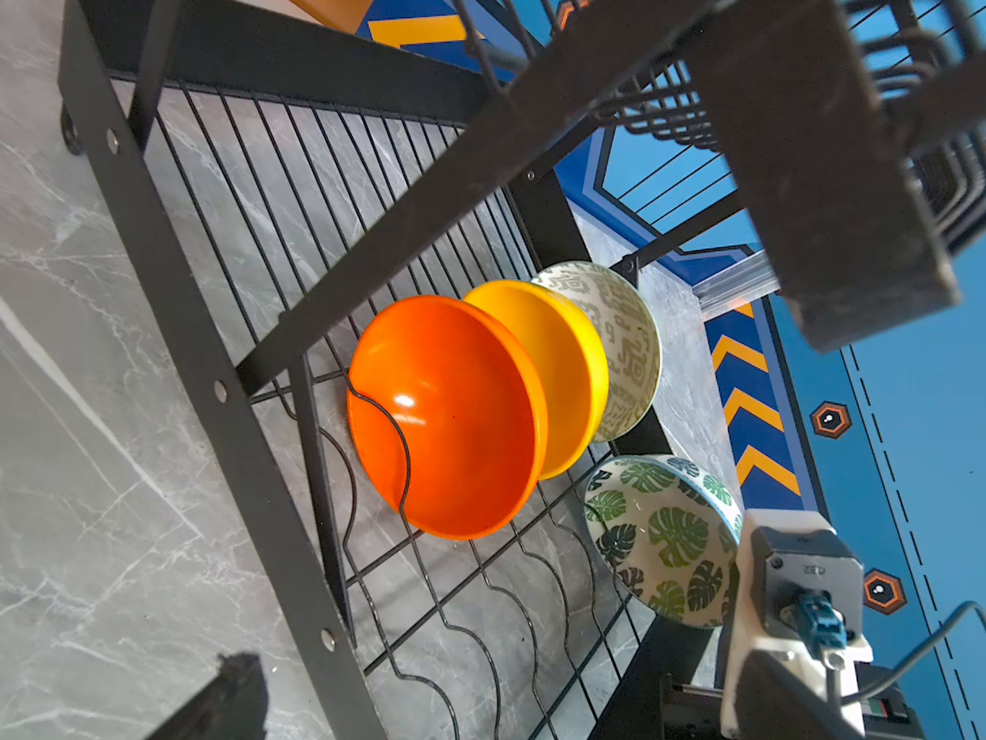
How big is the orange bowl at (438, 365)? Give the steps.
Actual span ≈ 11.1 cm
Edge pixels: (447, 298), (447, 538)
Apparent span = 538 - 298 = 240 px
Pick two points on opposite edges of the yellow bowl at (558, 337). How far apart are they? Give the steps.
Actual span ≈ 9.0 cm
Edge pixels: (516, 281), (586, 446)
Apparent span = √((586 - 516)² + (446 - 281)²) = 179 px
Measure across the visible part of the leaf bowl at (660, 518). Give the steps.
Actual span ≈ 11.3 cm
Edge pixels: (654, 610), (667, 455)
Apparent span = √((667 - 654)² + (610 - 455)²) = 156 px
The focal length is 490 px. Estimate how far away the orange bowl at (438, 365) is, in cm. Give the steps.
Distance = focal length · actual span / apparent span = 490 · 11.1 / 240 = 22.7 cm
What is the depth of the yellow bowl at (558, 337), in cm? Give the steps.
Distance = focal length · actual span / apparent span = 490 · 9.0 / 179 = 24.6 cm
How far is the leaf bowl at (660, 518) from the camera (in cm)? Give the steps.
Distance = focal length · actual span / apparent span = 490 · 11.3 / 156 = 35.5 cm
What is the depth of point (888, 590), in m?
0.563
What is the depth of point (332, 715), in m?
0.213
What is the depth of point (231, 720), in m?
0.078
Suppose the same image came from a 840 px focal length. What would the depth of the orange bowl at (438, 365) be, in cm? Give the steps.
Distance = focal length · actual span / apparent span = 840 · 11.1 / 240 = 38.9 cm
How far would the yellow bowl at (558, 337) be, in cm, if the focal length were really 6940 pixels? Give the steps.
Distance = focal length · actual span / apparent span = 6940 · 9.0 / 179 = 348.9 cm
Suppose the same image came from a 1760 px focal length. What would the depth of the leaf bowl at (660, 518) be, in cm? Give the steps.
Distance = focal length · actual span / apparent span = 1760 · 11.3 / 156 = 127.5 cm
